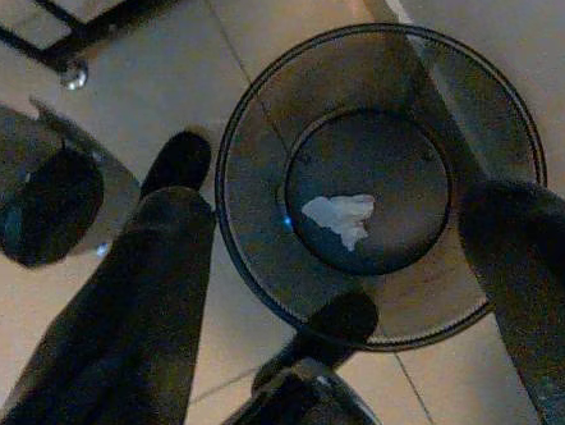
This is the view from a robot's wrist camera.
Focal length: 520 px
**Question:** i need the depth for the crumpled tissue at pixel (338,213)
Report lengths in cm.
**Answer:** about 61.7 centimetres

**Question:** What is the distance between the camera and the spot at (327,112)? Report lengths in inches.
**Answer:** about 23.8 inches

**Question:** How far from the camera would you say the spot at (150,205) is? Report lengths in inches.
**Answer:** about 3.6 inches

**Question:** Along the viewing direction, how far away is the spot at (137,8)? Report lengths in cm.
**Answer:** about 62.0 centimetres

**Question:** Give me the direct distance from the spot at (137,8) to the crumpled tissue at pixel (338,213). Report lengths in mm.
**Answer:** about 348 millimetres

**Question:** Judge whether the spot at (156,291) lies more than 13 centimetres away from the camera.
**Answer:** no

